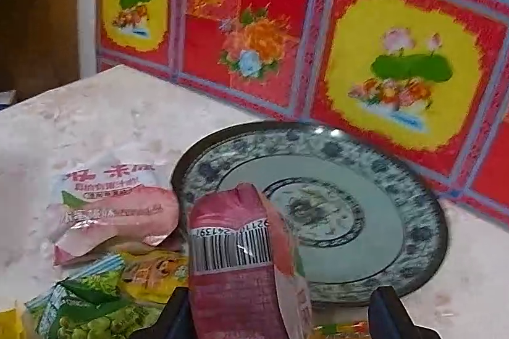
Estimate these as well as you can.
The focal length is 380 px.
- Would a robot that picked up the barcode and carried it to the blue-patterned plate at pixel (369, 226) need to move it farther from the camera or closer to the camera?
= farther
- To get to the blue-patterned plate at pixel (369, 226) in this view, which way must the pink packet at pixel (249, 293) slide, left or right?
= right
- To get to the barcode in this view, which way must the blue-patterned plate at pixel (369, 226) slide, left or right?
= left
- If the robot picked up the pink packet and set it down at the blue-patterned plate at pixel (369, 226), would the object move farther from the camera or closer to the camera?
= farther
